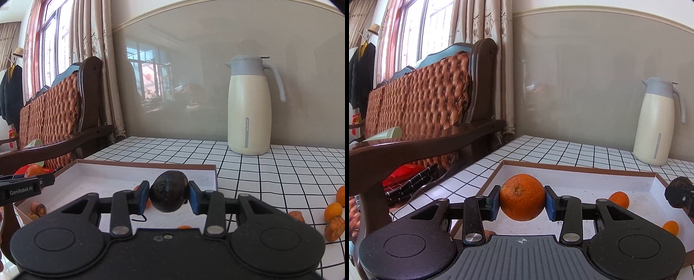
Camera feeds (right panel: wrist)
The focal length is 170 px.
Prompt: Let me know the depth of the point at [406, 78]. (in centimetres)
Response: 76.0 centimeters

Prompt: The orange located at [522, 197] further away than the shallow box located at [656, 180]?
Response: No

Prompt: Estimate the distance between the camera and the point at [440, 93]. (in centimetres)
Response: 59.8 centimeters

Prompt: Report the depth value at the point at [576, 258]. (in centimetres)
Response: 4.5 centimeters

Prompt: closest to cam between the point at [537, 234] and the point at [492, 39]?
Response: The point at [537, 234]

Prompt: Give the 3D distance separating the orange located at [522, 197] and the point at [537, 234]. (in centimetres)
Response: 11.6 centimeters

Prompt: Depth to the point at [544, 145], please. (in centimetres)
Response: 55.5 centimeters

Prompt: From this vantage point, how far off is the point at [604, 200], in centimetres?
Response: 8.9 centimeters

